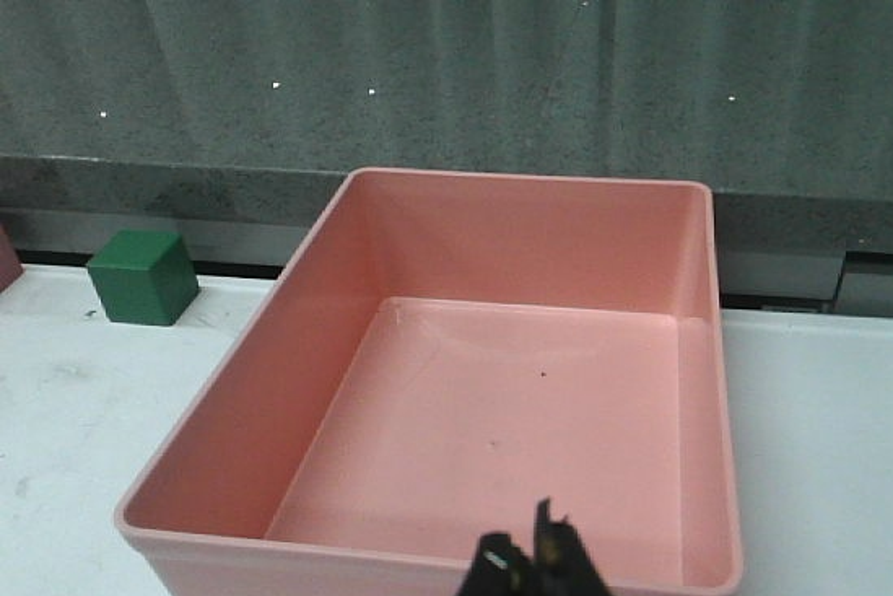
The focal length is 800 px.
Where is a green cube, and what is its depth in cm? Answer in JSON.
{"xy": [142, 276], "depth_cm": 55.8}
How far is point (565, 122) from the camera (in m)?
0.619
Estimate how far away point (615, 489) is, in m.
0.453
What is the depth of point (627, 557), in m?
0.418
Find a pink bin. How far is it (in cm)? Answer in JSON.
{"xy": [479, 346], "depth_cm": 55.4}
